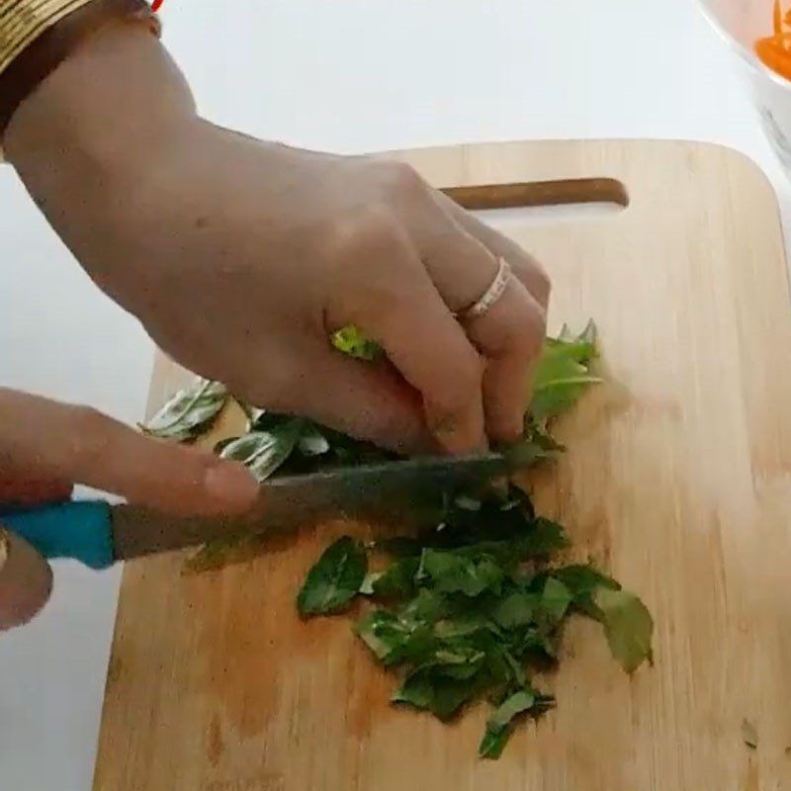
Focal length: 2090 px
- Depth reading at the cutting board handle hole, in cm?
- 86.8cm or so.
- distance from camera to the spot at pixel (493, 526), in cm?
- The camera is 76.9cm from the spot at pixel (493, 526).
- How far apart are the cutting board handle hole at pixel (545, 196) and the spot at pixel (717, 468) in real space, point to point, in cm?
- About 15.3cm apart.
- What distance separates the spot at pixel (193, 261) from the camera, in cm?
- It's roughly 70.4cm from the lens.
